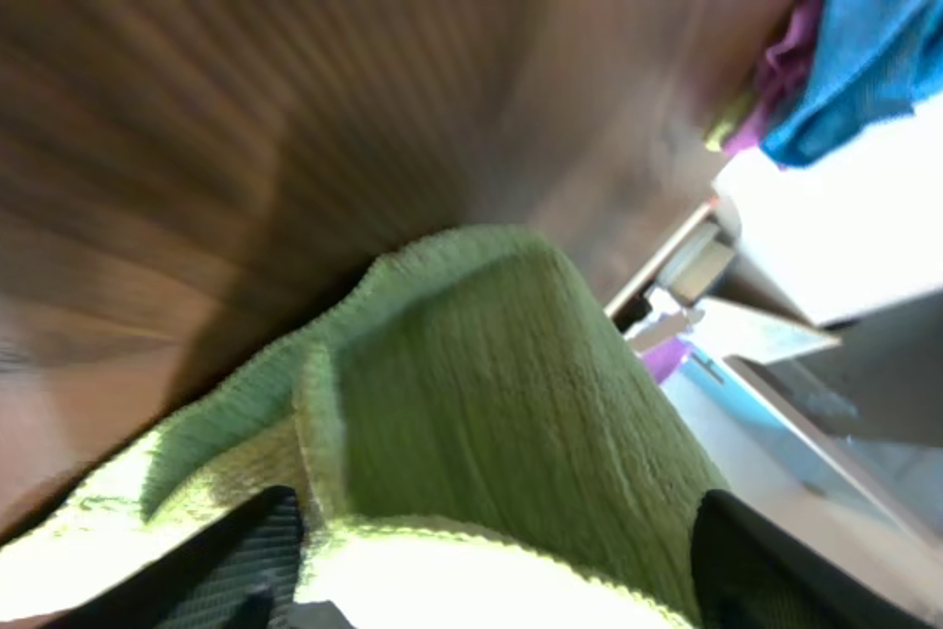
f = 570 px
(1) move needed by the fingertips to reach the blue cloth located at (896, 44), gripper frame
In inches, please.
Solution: 9.5 inches right, 2.8 inches up, 11.8 inches forward
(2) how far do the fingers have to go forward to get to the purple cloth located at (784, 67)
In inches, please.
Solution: 13.2 inches
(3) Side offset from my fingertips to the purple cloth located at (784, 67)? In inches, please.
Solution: 7.6 inches right
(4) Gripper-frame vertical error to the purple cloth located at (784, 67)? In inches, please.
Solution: 2.2 inches up
